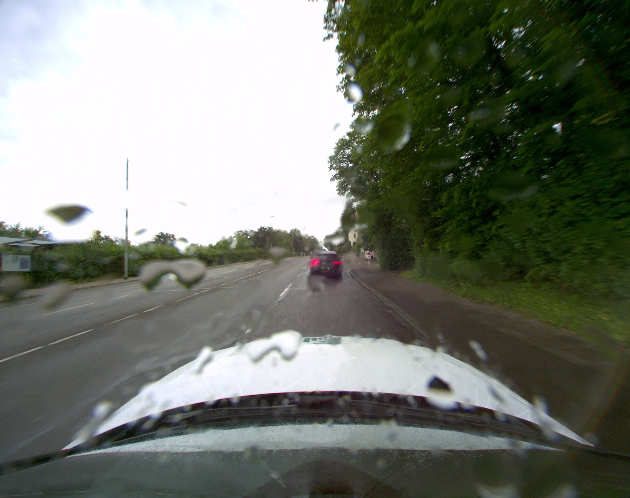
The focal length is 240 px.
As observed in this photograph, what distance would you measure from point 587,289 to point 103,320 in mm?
9467

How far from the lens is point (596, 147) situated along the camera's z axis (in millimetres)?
3132

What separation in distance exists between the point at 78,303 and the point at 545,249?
1358 cm

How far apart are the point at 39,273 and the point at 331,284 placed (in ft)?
57.9

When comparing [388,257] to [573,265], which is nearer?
[573,265]

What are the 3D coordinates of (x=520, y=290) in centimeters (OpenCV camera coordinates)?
(439, 92, 515)

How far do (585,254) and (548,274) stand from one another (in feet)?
3.11

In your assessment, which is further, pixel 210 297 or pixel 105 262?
pixel 105 262

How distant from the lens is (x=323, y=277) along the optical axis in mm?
12403

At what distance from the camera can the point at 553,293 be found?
4424 mm

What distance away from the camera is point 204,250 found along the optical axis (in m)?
33.4

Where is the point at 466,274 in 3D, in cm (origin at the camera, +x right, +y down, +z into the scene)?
(405, 73, 651)

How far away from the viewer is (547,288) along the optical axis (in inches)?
183

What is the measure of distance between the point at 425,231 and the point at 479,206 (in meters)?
3.22

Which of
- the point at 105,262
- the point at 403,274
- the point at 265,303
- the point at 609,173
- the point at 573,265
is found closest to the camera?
the point at 609,173

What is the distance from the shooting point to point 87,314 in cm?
657

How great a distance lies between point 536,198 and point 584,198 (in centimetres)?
69

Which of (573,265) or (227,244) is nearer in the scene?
(573,265)

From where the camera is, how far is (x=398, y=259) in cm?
1448

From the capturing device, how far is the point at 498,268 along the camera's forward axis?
596cm

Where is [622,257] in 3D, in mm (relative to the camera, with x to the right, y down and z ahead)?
(3793, 122, 2952)

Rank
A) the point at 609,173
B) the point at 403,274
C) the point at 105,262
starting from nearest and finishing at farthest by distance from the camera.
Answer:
1. the point at 609,173
2. the point at 403,274
3. the point at 105,262

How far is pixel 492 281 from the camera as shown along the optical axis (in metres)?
5.84
